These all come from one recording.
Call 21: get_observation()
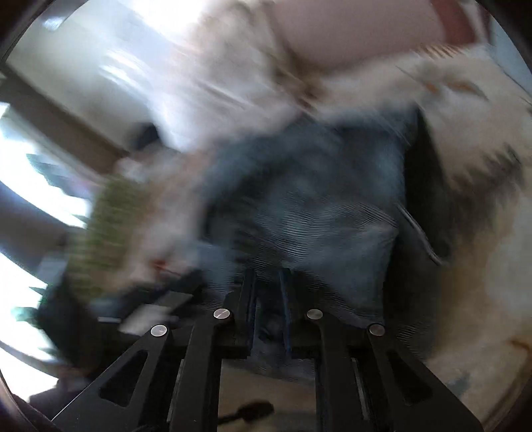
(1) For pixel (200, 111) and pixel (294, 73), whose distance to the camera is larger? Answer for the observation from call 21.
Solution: Pixel (200, 111)
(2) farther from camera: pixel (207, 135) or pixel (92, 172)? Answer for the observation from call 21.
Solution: Pixel (92, 172)
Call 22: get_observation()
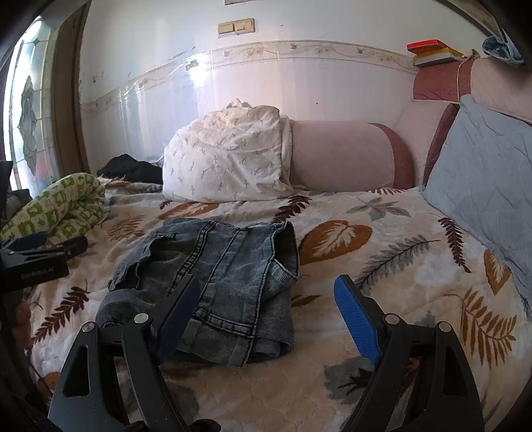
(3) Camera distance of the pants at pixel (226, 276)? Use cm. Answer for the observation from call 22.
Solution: 22.2 cm
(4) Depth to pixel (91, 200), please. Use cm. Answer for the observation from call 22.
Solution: 45.0 cm
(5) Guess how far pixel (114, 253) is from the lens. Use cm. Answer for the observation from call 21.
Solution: 47.0 cm
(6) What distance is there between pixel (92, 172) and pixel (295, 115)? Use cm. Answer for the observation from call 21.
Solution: 126.5 cm
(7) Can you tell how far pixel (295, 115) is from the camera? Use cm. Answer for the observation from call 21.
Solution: 27.3 cm
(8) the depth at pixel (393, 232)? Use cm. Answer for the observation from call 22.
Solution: 34.1 cm
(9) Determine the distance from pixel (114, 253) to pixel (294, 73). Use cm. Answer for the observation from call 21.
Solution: 63.5 cm
